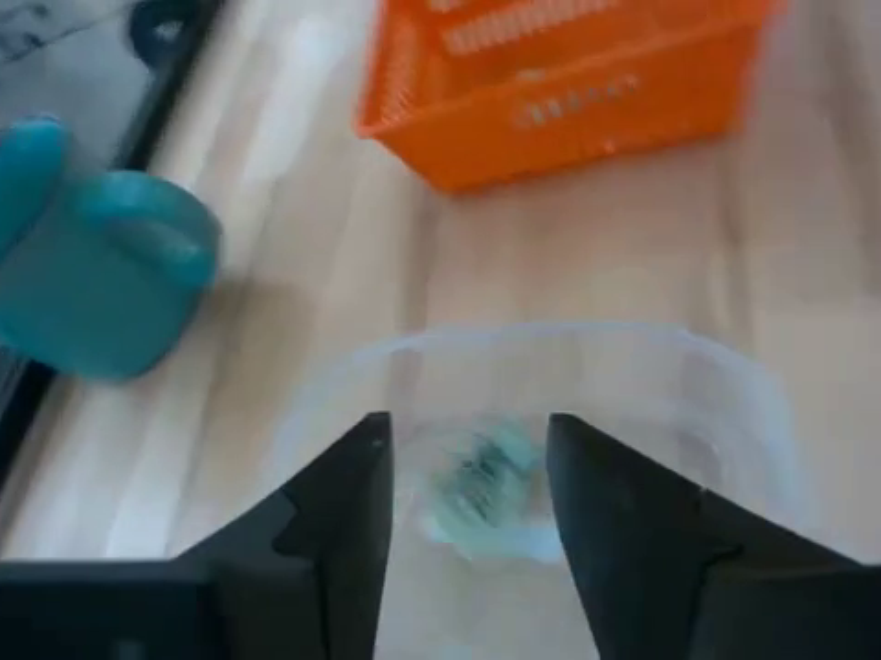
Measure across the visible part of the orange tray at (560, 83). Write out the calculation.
Real span ≈ 14.5 cm
Edges: (364, 97), (746, 97)
Span in the image = 746 - 364 = 382 px
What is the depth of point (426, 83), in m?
0.288
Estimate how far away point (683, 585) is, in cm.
6.2
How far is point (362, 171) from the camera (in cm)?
31.4
